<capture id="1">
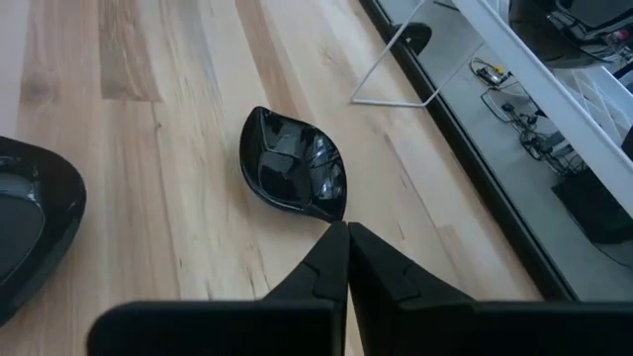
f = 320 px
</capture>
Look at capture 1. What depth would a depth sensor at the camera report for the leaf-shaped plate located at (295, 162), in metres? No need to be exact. Its depth is about 0.25 metres.
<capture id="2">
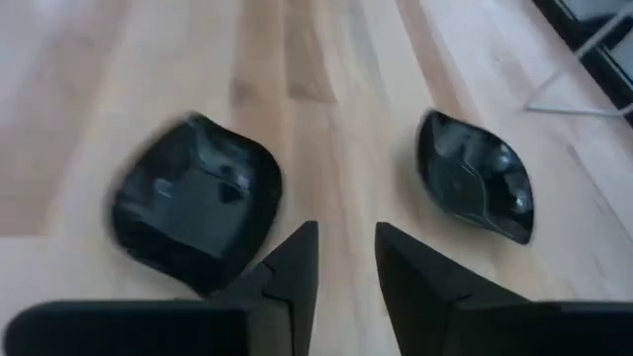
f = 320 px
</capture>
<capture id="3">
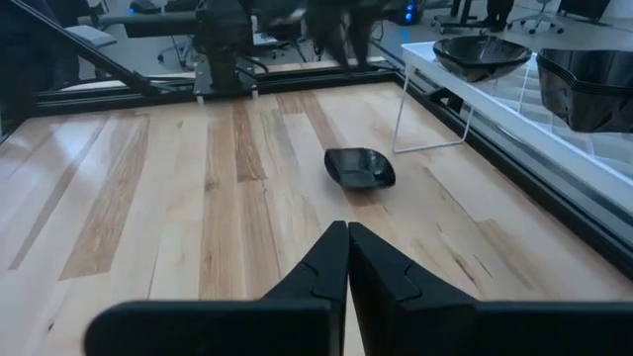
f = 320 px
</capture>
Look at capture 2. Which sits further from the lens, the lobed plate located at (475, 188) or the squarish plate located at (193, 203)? It's the lobed plate.
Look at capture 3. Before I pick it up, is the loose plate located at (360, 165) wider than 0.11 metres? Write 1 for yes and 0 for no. 0
